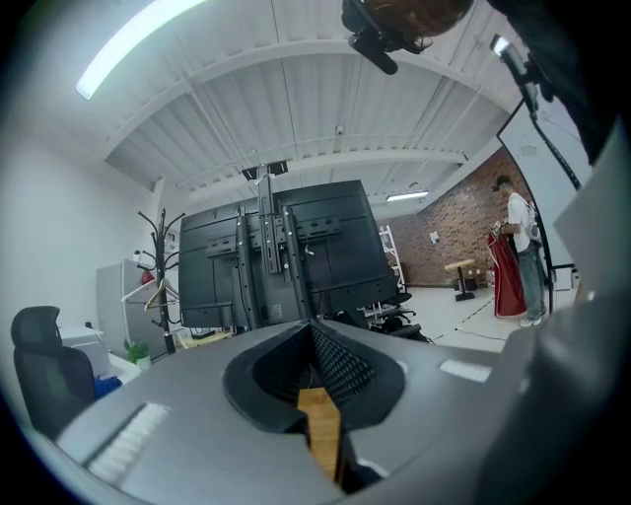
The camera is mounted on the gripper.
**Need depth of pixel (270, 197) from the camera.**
0.662 metres

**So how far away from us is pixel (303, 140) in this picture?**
1.725 metres

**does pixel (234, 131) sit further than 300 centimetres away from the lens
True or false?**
false

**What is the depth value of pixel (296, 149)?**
1.859 metres

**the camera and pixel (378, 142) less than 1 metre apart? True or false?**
false

